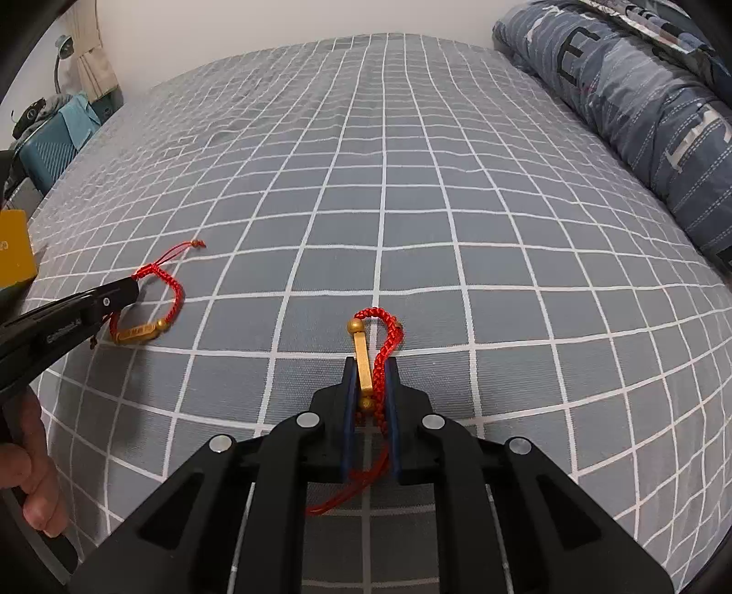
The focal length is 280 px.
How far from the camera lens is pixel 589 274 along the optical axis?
160 millimetres

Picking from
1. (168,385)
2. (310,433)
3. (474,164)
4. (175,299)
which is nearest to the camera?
(310,433)

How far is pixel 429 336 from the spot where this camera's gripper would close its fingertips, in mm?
33

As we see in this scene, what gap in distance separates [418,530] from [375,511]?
2.0 centimetres

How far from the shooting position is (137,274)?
0.157 meters

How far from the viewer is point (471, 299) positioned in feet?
0.492

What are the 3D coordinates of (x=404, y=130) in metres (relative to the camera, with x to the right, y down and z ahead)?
(0.037, -0.201, 0.295)

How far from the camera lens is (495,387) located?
12.0cm

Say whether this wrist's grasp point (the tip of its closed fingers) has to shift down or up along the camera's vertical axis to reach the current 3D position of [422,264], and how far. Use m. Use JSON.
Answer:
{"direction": "up", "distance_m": 0.057}

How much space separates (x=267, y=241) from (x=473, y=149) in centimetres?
23.9

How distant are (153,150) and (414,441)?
570mm

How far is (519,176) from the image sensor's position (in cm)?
23.5

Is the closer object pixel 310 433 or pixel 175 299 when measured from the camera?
pixel 310 433

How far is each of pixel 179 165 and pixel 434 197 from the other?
32.7cm

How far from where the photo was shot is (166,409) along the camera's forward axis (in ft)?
0.363

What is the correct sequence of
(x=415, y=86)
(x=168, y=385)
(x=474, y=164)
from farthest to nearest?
(x=415, y=86) > (x=474, y=164) > (x=168, y=385)

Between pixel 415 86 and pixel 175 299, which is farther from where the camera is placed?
pixel 415 86

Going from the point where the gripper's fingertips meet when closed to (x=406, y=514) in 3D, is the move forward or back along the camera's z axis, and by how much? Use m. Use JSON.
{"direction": "back", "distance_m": 0.040}

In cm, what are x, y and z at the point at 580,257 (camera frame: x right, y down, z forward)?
(15.6, -3.1, 17.0)

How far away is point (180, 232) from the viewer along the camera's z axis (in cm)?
19.4

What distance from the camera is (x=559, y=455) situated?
9.7 cm

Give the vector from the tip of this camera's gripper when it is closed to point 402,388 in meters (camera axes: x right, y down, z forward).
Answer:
(0.008, -0.006, -0.038)

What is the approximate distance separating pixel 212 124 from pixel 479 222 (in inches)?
17.91

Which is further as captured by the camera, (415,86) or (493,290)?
(415,86)

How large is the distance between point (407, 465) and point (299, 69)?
74.2 centimetres

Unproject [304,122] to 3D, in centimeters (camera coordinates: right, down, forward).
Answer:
(-9.4, -23.6, 31.9)

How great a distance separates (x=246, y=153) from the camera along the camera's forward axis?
0.891ft
